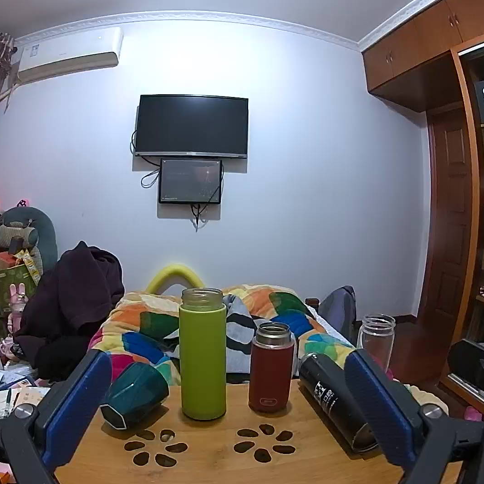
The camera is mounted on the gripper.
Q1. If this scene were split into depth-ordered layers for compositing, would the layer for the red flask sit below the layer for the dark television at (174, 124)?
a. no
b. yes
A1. a.

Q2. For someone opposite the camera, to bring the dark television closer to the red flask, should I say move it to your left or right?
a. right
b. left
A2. b.

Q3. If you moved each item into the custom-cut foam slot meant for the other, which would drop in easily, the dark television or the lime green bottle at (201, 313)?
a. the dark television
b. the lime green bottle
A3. b.

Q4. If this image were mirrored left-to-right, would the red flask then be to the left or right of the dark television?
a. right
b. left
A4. b.

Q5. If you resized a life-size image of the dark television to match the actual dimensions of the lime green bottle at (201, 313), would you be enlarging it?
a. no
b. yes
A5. a.

